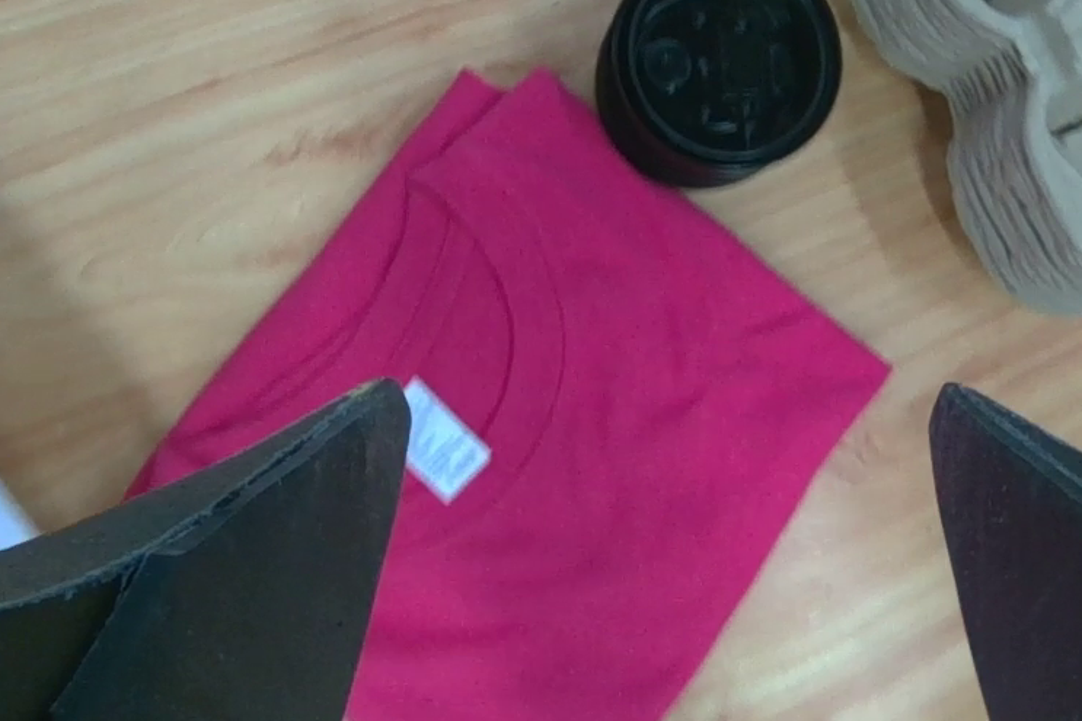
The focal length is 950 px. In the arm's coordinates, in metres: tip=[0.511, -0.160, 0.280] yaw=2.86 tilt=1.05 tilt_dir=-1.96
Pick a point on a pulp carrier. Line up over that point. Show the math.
Pulp carrier: pixel (1062, 42)
Going straight down, the gripper lands at: (565, 433)
Gap right in the image ~ 0.174 m
Gap up in the image ~ 0.146 m
Image right, in the arm's axes = (cos(yaw), sin(yaw)) = (cos(2.86), sin(2.86)) = (-0.961, 0.278)
Image up, in the arm's axes = (-sin(yaw), cos(yaw)) = (-0.278, -0.961)
Move = gap right * image right + gap up * image up = 0.174 * (-0.961, 0.278) + 0.146 * (-0.278, -0.961) = (-0.208, -0.092) m
New position = tip + move = (0.511, -0.160) + (-0.208, -0.092) = (0.303, -0.252) m
Distance to move = sqrt((-0.208)**2 + (-0.092)**2) = 0.227 m
Lined up already (within 0.02 m)? 0.227 >= 0.02, so no
